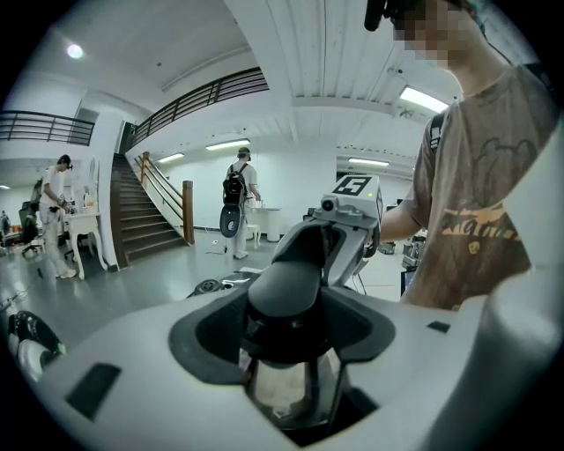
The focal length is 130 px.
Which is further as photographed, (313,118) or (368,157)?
(368,157)

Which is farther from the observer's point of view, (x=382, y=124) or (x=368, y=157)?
(x=368, y=157)

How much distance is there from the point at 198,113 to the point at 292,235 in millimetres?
3198

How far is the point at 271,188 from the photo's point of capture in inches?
125.42

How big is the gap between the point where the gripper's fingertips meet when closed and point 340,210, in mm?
128

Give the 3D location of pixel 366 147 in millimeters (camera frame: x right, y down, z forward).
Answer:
(2362, -2165, 3045)

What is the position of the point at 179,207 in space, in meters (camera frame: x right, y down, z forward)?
(-2.162, -0.356, 2.366)

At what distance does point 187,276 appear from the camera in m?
1.36

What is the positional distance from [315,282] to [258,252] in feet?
7.57

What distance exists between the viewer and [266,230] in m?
3.03

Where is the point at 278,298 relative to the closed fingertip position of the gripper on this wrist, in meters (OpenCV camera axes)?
(-0.010, -0.002, -0.026)

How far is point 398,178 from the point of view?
4052 mm

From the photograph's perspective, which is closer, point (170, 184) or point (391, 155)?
point (170, 184)

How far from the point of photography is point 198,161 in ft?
11.30

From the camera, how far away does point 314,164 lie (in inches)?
115.63

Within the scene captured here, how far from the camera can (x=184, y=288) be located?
1140 mm

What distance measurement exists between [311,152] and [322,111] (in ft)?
3.45

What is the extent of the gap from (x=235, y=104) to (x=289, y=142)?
5.093ft

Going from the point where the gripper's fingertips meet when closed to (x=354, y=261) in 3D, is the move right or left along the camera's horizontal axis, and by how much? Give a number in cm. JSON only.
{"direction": "right", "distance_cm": 6.9}

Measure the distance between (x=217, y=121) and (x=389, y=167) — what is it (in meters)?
5.33

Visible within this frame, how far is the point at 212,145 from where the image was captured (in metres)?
2.72

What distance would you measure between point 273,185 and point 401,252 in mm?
3767

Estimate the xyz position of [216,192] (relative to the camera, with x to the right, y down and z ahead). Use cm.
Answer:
(-186.8, -90.8, 348.0)

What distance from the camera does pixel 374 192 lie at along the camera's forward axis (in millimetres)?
154

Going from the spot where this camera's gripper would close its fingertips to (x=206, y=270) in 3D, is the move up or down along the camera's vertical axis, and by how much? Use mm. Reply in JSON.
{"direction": "down", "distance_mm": 559}

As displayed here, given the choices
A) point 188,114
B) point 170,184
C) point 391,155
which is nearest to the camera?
point 188,114

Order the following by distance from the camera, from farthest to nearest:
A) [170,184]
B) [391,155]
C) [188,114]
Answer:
[391,155]
[170,184]
[188,114]
